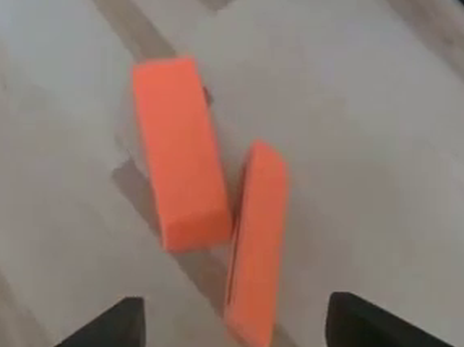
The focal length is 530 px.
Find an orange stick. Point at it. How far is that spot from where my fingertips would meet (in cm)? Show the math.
Where the fingertips would meet: at (243, 318), depth ≈ 11.0 cm
Orange stick: at (179, 138), depth ≈ 16.0 cm
Ahead = object depth − fingertip depth = 16.0 − 11.0 = 5.0 cm
Right of the fingertips ≈ -1.5 cm
Down from the fingertips ≈ -4.6 cm
Distance = √(ahead² + right² + down²) = √(5.0² + (-1.5)² + (-4.6)²) = 7.0 cm
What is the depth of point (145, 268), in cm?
16.2
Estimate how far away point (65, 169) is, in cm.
16.7
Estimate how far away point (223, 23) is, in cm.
18.3
